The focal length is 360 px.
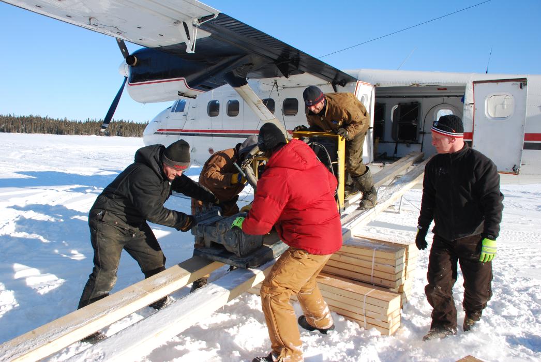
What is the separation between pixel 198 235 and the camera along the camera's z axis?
12.1 feet

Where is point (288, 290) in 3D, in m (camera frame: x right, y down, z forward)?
(0.14, 0.89, 2.90)

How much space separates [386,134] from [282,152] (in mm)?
8584

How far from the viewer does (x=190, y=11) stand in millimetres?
4445

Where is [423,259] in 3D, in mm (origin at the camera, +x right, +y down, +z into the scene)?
(2383, 1230, 5590)

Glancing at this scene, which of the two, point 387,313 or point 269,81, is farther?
point 269,81

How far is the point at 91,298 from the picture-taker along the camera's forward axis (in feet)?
11.0

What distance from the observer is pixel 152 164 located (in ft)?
11.4

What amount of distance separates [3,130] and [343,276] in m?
55.6

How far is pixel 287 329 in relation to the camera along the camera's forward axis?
9.17 ft

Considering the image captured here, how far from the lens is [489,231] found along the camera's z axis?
3.11m

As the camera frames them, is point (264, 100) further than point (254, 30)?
Yes

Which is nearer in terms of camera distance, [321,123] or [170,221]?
[170,221]

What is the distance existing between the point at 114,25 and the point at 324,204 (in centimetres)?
396

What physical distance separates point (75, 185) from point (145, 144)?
8.78 feet

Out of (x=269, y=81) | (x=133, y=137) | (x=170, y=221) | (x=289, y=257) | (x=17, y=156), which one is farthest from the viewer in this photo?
(x=133, y=137)

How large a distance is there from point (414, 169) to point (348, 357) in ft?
18.0

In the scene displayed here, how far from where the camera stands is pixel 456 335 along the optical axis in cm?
344

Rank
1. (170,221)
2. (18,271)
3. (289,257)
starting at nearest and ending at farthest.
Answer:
(289,257) → (170,221) → (18,271)

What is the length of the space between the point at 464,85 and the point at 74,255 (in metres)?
7.97

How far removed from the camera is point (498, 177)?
3213 millimetres

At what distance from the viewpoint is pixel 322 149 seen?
4598 mm

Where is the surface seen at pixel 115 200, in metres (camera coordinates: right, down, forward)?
(-1.51, 0.19, 3.49)
